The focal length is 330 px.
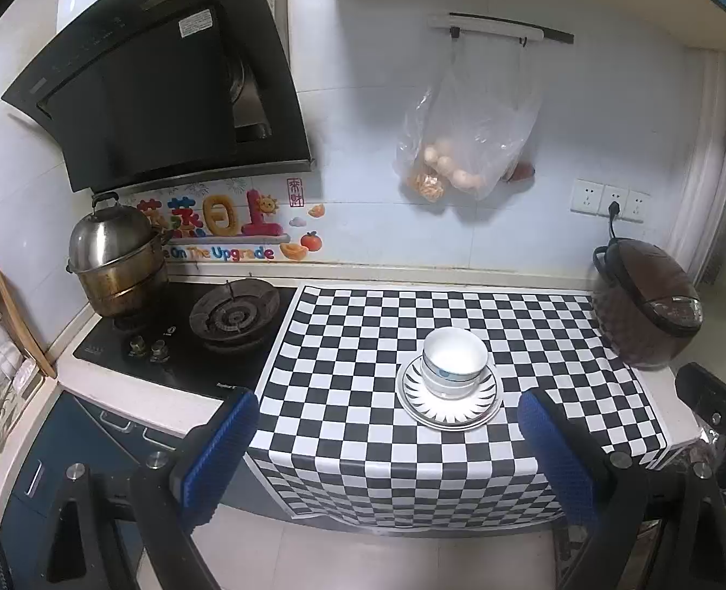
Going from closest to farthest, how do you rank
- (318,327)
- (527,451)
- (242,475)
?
(527,451), (242,475), (318,327)

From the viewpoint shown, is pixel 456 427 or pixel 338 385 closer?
pixel 456 427

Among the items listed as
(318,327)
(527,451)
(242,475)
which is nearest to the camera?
(527,451)

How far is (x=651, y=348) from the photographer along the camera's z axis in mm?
508

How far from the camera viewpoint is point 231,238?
0.915 meters

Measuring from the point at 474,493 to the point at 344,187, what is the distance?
73.3 cm

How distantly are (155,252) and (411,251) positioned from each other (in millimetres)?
689

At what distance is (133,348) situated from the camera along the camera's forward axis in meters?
0.682

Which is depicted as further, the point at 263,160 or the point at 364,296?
the point at 364,296

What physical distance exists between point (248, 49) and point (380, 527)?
106.1 centimetres

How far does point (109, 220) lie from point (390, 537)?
1297mm

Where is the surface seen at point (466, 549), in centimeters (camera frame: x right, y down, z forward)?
(33.7, 88.9, 85.6)

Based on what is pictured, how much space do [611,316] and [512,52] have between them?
63.9 centimetres

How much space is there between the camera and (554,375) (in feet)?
2.005

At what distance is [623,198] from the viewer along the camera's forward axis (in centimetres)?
65.4

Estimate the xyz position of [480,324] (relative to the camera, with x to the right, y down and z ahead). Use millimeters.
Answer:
(281, 71, 761)

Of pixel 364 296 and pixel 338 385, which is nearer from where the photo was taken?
pixel 338 385

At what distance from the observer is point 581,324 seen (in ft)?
2.378

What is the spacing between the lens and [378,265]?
91.4 cm

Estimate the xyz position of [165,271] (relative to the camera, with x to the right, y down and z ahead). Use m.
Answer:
(-0.560, -0.063, 0.817)

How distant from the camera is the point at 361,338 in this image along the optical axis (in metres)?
0.745

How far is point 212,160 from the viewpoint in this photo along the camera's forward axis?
68.4cm

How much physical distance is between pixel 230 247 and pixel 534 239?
34.14 inches
